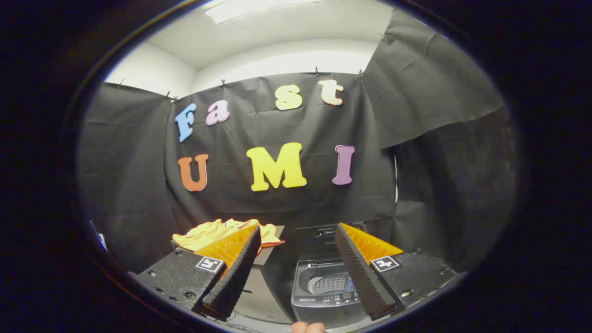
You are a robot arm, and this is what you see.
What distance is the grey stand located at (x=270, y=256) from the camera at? Approx. 13.3 inches.
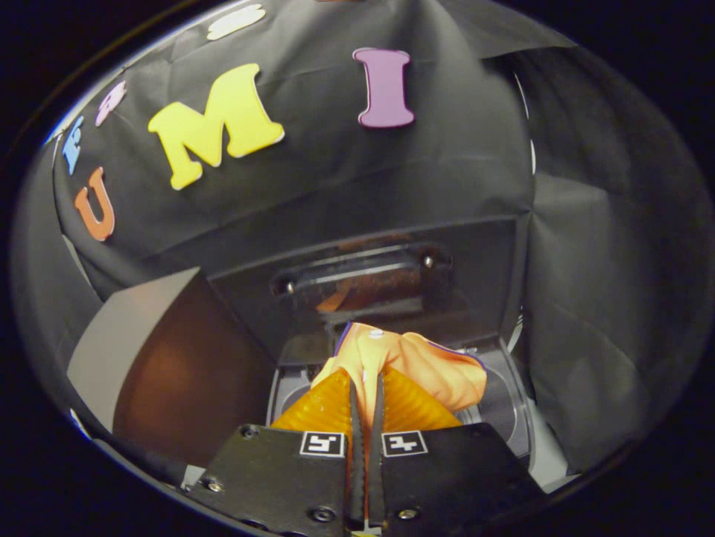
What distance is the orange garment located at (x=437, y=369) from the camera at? Approx. 5.7 inches.
